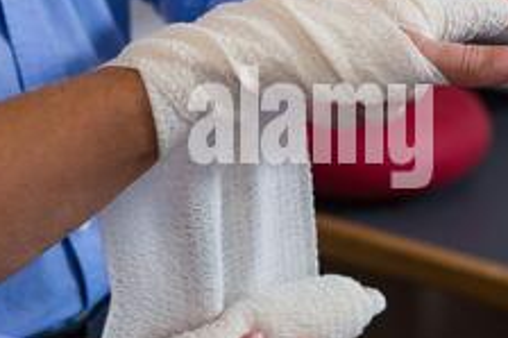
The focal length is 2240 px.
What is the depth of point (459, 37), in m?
1.24
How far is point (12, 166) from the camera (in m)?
1.21
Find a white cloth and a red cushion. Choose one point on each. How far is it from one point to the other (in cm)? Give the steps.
White cloth: pixel (246, 207), depth ≈ 127.3 cm
Red cushion: pixel (447, 150), depth ≈ 206.1 cm
Difference across the image ≈ 16.6 cm
Depth difference = 206.1 - 127.3 = 78.8 cm
Distance = sqrt(difference across the image^2 + depth difference^2) = sqrt(16.6^2 + 78.8^2) = 80.5 cm
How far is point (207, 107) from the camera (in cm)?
121.0
